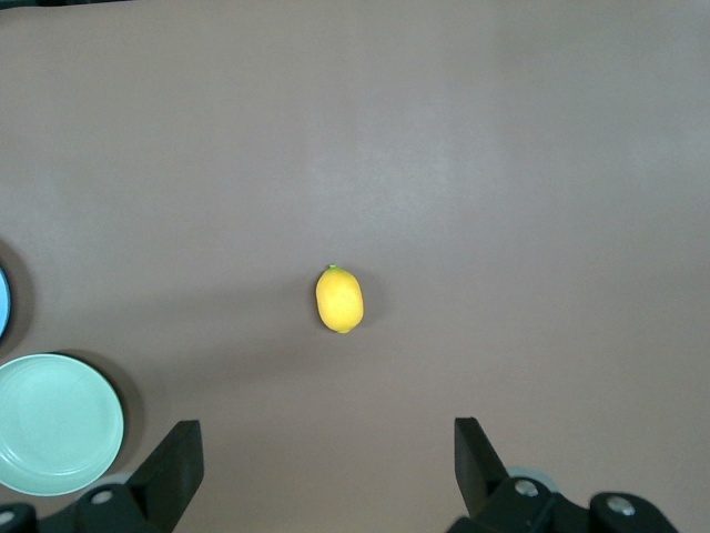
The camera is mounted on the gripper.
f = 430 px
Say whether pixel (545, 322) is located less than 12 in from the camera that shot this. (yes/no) no
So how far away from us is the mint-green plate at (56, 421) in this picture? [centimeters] Estimated at 58.5 cm.
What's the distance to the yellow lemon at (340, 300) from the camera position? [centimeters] Looks like 54.6 cm.
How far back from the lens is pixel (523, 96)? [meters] Approximately 0.596 m.
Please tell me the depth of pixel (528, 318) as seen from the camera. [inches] 24.6 in or so.
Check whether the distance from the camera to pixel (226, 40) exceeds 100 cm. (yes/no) no
